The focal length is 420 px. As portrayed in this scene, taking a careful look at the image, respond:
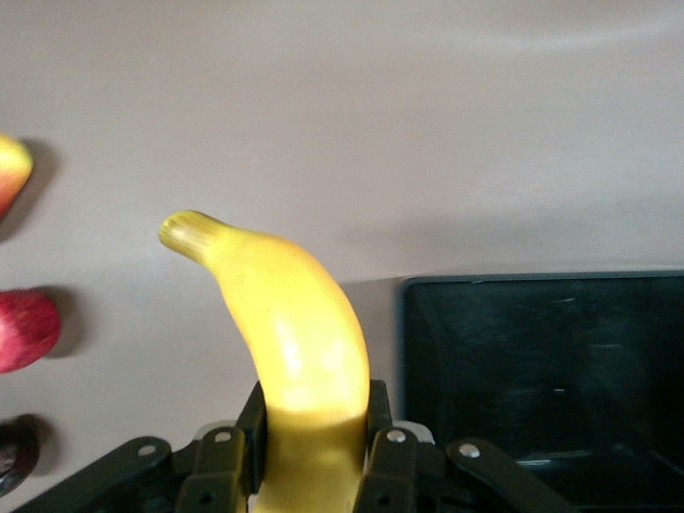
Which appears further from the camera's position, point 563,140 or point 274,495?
point 563,140

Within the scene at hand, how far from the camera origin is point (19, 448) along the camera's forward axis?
36.5cm

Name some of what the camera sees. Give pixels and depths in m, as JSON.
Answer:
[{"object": "banana", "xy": [290, 332], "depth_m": 0.130}, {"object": "box", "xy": [412, 354], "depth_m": 0.383}]

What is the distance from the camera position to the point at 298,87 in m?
0.38

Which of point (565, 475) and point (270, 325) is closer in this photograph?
point (270, 325)

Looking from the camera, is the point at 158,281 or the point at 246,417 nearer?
the point at 246,417

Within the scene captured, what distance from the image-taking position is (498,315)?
37.9 centimetres

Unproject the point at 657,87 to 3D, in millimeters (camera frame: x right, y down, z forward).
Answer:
(281, -157, 370)

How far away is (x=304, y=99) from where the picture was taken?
14.80 inches

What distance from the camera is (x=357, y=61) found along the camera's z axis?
0.37 m

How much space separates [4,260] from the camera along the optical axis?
387 millimetres

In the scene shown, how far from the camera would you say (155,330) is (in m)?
0.39

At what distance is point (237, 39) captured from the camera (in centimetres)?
37.4

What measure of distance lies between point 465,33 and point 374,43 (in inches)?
3.24

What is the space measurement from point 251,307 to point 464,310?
0.928 ft

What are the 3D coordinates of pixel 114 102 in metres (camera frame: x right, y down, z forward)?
(-0.212, -0.147, 0.378)

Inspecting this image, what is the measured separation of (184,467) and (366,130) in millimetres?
324

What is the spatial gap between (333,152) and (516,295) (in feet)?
0.70
